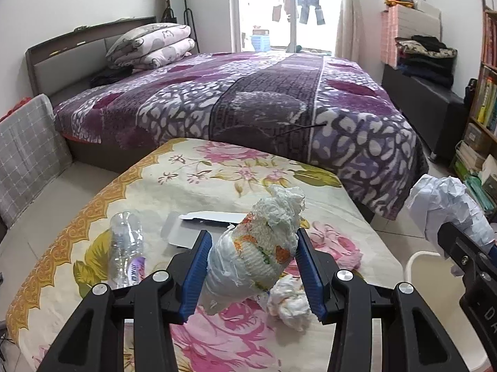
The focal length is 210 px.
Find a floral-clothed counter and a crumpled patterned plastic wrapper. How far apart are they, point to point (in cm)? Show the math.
Floral-clothed counter: pixel (222, 179), depth ~ 41.1 cm
Crumpled patterned plastic wrapper: pixel (257, 255), depth ~ 9.7 cm
Offset across the image ~ 7.3 cm
Depth offset = 41.1 - 9.7 = 31.4 cm
Straight-line distance = sqrt(offset across the image**2 + depth offset**2) = sqrt(7.3**2 + 31.4**2) = 32.2 cm
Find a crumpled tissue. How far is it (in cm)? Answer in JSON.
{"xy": [290, 304], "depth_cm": 19.9}
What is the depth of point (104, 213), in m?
0.355
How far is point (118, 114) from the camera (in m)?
0.644
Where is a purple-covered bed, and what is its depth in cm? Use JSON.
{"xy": [257, 106], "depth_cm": 50.6}
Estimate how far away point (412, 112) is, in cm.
115.5
